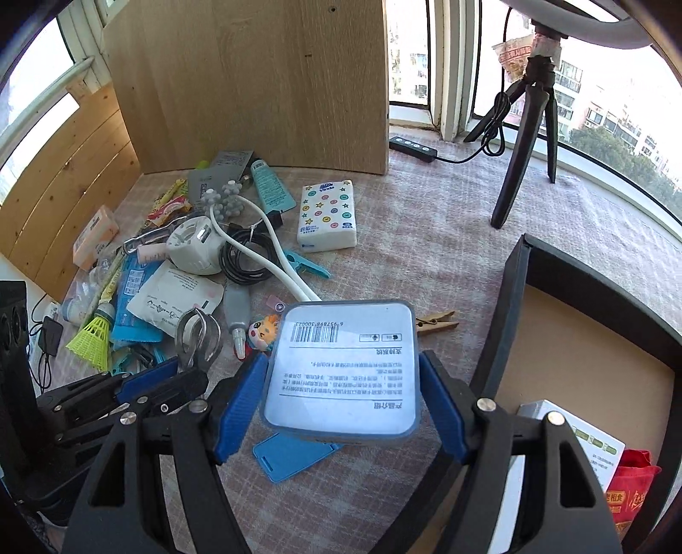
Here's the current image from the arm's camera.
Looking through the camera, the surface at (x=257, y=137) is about 30.5 centimetres away.
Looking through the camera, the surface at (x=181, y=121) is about 31.0 centimetres away.
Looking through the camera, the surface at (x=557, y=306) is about 18.6 centimetres away.
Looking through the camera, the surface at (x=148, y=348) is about 21.8 centimetres away.
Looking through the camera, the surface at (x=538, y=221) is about 23.5 centimetres away.
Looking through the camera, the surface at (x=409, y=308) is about 12.3 centimetres away.
